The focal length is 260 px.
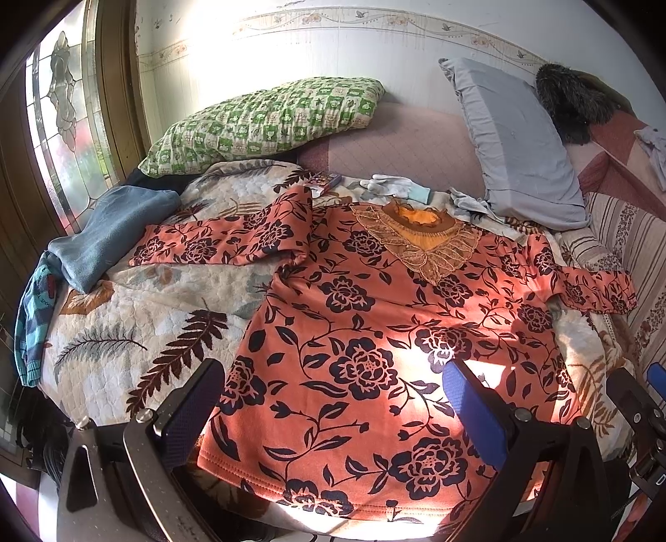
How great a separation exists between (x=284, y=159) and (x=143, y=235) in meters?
0.418

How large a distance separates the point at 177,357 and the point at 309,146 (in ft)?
1.998

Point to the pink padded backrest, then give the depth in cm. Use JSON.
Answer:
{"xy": [399, 141], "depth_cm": 58.4}

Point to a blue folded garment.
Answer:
(104, 237)

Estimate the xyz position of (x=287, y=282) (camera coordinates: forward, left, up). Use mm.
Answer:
(375, 66, 8)

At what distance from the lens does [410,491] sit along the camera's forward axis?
184mm

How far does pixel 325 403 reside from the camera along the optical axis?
0.826 ft

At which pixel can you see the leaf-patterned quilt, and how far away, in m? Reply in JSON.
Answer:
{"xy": [137, 317], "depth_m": 0.311}

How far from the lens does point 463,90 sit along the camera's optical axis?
51.4cm

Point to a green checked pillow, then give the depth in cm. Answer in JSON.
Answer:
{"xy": [266, 121], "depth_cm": 52.3}

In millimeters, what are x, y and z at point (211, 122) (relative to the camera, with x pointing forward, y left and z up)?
(516, 318, 433)

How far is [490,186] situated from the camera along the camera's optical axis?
50.8 cm

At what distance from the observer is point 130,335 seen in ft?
0.947

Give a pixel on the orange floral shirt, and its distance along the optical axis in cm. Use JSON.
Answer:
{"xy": [374, 333], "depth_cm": 29.7}

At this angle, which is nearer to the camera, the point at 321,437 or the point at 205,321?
the point at 321,437

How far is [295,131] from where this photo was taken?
21.37 inches

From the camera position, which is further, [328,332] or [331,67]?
[331,67]

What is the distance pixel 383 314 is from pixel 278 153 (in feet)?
1.709

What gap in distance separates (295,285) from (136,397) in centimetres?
27.8

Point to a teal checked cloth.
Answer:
[35, 308]

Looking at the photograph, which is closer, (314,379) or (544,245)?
(314,379)

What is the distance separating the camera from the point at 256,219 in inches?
18.95

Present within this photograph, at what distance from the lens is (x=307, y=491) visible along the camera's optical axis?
18.7cm
